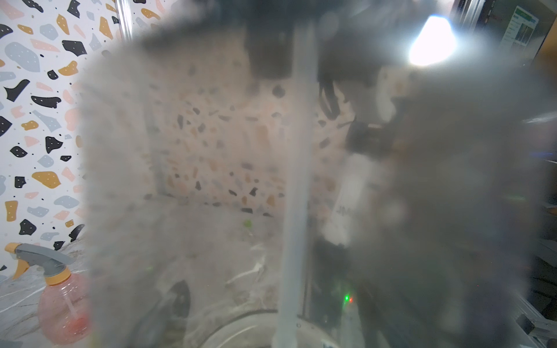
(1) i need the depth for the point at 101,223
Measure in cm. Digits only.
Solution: 54.5
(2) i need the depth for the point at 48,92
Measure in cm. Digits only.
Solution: 53.7
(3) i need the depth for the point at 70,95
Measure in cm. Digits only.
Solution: 58.3
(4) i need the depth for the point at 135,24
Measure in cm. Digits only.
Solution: 70.1
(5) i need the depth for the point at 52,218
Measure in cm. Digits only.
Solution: 57.2
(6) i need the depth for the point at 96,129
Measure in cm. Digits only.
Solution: 57.4
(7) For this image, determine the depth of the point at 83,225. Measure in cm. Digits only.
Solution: 65.3
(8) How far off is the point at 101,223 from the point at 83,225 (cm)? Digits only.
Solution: 19.2
